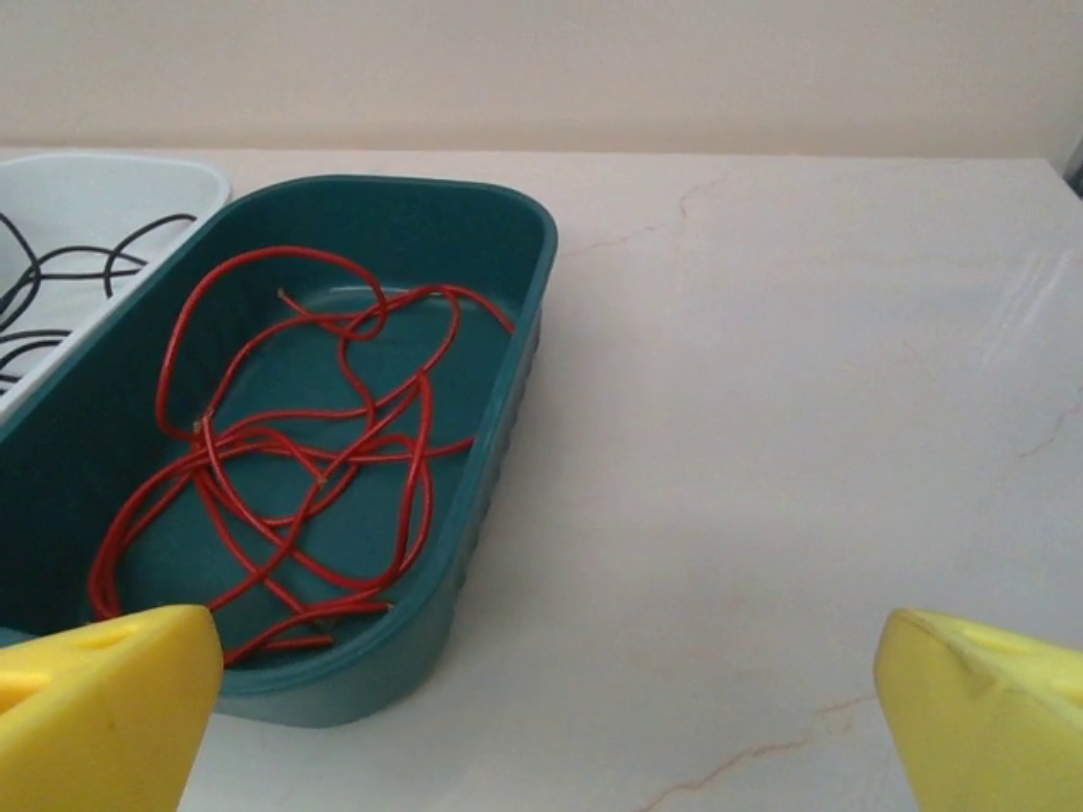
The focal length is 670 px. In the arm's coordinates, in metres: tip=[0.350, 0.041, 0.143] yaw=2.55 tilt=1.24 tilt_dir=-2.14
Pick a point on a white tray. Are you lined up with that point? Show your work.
White tray: pixel (65, 198)
Where the gripper would land, going straight down: below the image
Offset right in the image ~ -0.278 m
Offset up in the image ~ 0.300 m
Image right, in the arm's axes = (cos(yaw), sin(yaw)) = (cos(2.55), sin(2.55)) = (-0.830, 0.558)
Image up, in the arm's axes = (-sin(yaw), cos(yaw)) = (-0.558, -0.830)
Move = offset right * image right + offset up * image up = -0.278 * (-0.830, 0.558) + 0.300 * (-0.558, -0.830) = (0.063, -0.404) m
Goal = tip + move = (0.350, 0.041) + (0.063, -0.404) = (0.413, -0.363) m
Length of the move = sqrt(0.063**2 + (-0.404)**2) = 0.409 m
Lined up (within 0.02 m)? 0.409 >= 0.02, so no
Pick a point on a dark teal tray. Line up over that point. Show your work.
Dark teal tray: pixel (80, 444)
Where the gripper would land, going straight down: below the image
Offset right in the image ~ -0.175 m
Offset up in the image ~ 0.116 m
Image right, in the arm's axes = (cos(yaw), sin(yaw)) = (cos(2.55), sin(2.55)) = (-0.830, 0.558)
Image up, in the arm's axes = (-sin(yaw), cos(yaw)) = (-0.558, -0.830)
Move = offset right * image right + offset up * image up = -0.175 * (-0.830, 0.558) + 0.116 * (-0.558, -0.830) = (0.081, -0.194) m
Goal = tip + move = (0.350, 0.041) + (0.081, -0.194) = (0.431, -0.153) m
Length of the move = sqrt(0.081**2 + (-0.194)**2) = 0.210 m
Lined up before moving (within 0.02 m)? 0.210 >= 0.02, so no
